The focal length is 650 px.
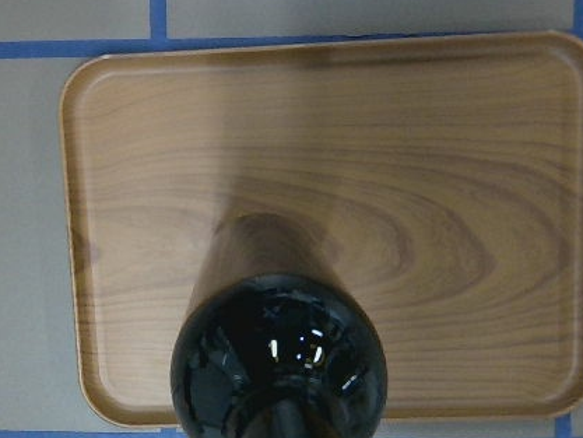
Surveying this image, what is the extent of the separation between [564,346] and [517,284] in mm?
47

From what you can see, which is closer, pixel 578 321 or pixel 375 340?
pixel 375 340

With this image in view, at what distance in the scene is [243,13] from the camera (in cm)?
38.1

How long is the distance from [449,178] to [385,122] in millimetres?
50

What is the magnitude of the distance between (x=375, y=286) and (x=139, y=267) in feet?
0.472

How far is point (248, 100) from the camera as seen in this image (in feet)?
1.256

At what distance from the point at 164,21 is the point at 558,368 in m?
0.312

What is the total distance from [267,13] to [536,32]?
5.98 inches

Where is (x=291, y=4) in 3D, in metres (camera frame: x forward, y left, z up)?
(0.381, 0.000, 0.124)

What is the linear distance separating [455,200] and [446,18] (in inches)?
4.11

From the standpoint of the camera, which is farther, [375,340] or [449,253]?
[449,253]

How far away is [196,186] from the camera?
38.6 cm

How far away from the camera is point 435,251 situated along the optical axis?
1.282 ft

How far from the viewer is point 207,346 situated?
19.9 cm

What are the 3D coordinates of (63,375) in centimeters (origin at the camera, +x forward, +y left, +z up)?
(39.6, 14.4, -9.9)

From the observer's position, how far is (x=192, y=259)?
1.278 feet

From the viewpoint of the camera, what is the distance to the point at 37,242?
15.32 inches

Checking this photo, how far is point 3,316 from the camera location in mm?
392

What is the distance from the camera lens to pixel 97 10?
379 mm

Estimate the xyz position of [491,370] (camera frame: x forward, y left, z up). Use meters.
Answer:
(0.396, -0.121, -0.091)

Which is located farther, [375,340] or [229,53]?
[229,53]
